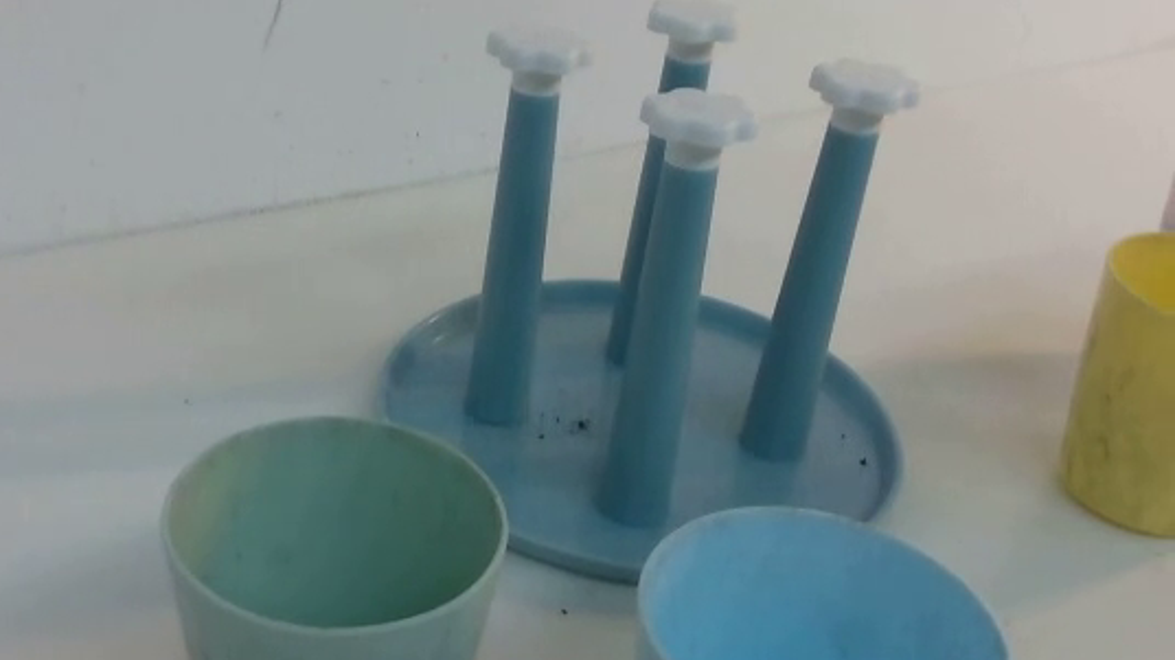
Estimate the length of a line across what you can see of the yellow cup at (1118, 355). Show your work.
Real size ≈ 9.8 cm
Edges: (1118, 244), (1118, 525)
Apparent size = 525 - 244 = 281 px
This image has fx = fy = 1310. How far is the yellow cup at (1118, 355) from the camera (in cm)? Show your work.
Distance from the camera = focal length × real size / apparent size = 1310 × 9.8 / 281 = 45.7 cm
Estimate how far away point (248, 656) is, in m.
0.274
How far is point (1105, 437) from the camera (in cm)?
45.6
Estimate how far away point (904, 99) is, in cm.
39.9
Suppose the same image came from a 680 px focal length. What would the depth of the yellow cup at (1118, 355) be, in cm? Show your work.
Distance from the camera = focal length × real size / apparent size = 680 × 9.8 / 281 = 23.7 cm
